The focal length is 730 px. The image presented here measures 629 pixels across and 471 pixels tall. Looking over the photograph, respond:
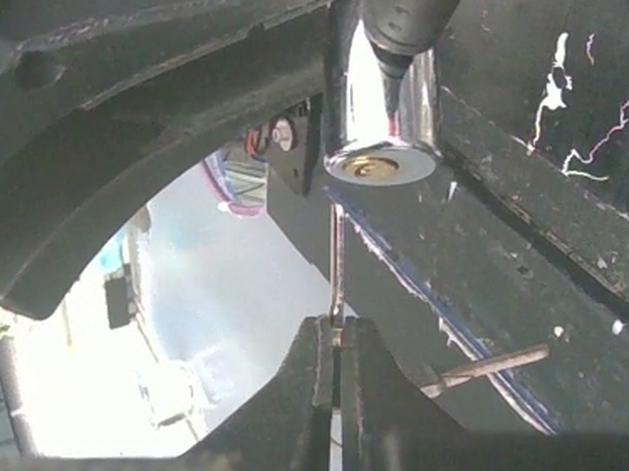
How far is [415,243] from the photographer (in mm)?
349

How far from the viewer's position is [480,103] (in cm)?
27.8

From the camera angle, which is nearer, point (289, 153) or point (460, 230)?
point (460, 230)

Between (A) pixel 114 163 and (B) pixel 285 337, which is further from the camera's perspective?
(B) pixel 285 337

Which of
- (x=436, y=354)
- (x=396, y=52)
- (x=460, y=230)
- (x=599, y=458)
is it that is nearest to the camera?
(x=599, y=458)

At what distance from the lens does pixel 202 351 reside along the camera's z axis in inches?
29.59

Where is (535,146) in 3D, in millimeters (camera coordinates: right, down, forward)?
(80, -32, 258)

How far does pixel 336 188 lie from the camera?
0.404m

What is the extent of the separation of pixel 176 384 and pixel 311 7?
77.0 centimetres

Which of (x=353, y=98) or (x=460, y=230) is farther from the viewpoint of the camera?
(x=460, y=230)

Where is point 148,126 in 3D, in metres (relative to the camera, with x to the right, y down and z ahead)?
(-0.038, -0.025, 0.172)

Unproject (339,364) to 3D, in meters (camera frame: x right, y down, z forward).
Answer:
(0.004, 0.020, 0.115)

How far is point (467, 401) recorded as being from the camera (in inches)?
13.16

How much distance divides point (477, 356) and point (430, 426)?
0.801 ft

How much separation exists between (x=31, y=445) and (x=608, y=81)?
261.0 centimetres

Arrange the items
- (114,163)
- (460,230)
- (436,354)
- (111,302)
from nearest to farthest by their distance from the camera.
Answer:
(114,163)
(460,230)
(436,354)
(111,302)

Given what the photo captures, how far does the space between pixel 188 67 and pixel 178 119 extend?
0.49 inches

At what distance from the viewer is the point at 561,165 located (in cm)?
24.8

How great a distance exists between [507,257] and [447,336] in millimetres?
59

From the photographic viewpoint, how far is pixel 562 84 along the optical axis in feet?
0.784

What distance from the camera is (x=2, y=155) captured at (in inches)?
5.61

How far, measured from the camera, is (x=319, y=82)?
0.171 meters

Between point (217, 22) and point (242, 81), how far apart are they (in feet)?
0.093
